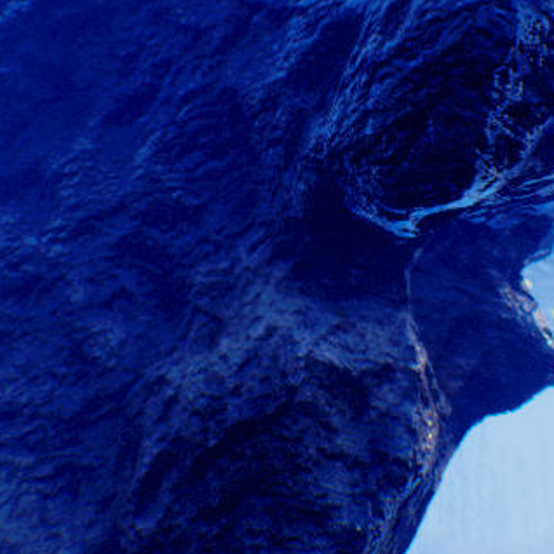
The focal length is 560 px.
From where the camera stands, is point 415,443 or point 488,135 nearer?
point 488,135

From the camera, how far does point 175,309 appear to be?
5.02 meters

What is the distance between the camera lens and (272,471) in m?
3.71

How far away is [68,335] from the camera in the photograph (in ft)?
16.4

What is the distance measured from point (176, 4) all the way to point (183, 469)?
393 centimetres

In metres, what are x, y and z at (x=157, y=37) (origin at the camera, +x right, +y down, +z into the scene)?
(-1.16, -2.34, 5.19)

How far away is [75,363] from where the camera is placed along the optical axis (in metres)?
4.90

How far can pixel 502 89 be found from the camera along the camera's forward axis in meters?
2.92

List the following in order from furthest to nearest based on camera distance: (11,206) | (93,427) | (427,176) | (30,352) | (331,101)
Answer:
1. (11,206)
2. (30,352)
3. (93,427)
4. (331,101)
5. (427,176)

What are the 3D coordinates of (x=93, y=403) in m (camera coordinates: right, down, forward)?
(-1.39, 0.91, 4.76)

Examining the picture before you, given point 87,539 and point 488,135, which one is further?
point 87,539

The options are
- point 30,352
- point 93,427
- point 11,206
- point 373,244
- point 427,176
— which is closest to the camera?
point 427,176

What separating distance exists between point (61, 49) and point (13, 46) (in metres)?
0.47

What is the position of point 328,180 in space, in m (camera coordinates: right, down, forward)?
(0.36, -0.68, 3.79)

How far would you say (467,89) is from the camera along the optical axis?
294cm

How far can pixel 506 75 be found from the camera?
290 centimetres

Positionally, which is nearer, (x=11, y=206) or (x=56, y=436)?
(x=56, y=436)

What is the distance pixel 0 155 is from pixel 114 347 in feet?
7.77

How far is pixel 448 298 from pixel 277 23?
118 inches

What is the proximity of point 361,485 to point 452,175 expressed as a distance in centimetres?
198

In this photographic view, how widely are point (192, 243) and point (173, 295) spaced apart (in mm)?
473

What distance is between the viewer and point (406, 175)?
331 centimetres

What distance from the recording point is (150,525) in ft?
12.9
